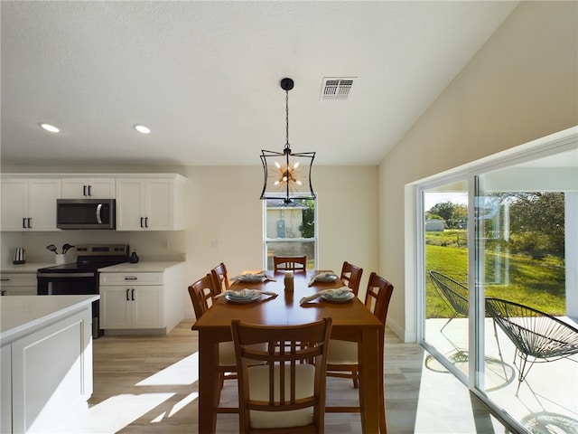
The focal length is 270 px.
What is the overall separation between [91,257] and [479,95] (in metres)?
4.92

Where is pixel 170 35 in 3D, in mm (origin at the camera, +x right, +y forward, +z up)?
(-855, 1910, 1303)

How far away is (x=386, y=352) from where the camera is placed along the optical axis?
9.73 ft

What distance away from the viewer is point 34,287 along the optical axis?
3.34m

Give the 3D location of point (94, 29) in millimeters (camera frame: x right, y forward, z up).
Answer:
(-1377, 1879, 1326)

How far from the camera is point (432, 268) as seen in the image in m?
3.00

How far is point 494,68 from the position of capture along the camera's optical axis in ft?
5.90

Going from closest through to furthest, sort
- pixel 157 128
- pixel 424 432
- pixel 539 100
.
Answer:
pixel 539 100
pixel 424 432
pixel 157 128

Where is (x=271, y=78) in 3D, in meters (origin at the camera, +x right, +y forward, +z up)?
(-0.15, 2.29, 1.20)

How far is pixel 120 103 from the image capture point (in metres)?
2.62

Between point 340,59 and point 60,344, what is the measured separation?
2.86 metres

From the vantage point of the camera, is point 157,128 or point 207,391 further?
point 157,128

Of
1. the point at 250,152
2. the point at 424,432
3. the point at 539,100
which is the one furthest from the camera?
the point at 250,152

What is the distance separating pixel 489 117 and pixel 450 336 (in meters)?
2.12

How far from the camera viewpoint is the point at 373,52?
2016 mm

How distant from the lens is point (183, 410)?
2080mm

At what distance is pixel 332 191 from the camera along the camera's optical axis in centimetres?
409

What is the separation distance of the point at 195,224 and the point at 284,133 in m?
1.96

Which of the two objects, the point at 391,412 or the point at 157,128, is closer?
the point at 391,412

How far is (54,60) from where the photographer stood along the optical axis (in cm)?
214

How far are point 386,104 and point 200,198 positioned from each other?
2.85 meters

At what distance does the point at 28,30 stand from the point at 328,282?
3.05 metres

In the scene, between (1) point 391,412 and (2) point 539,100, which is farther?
(1) point 391,412
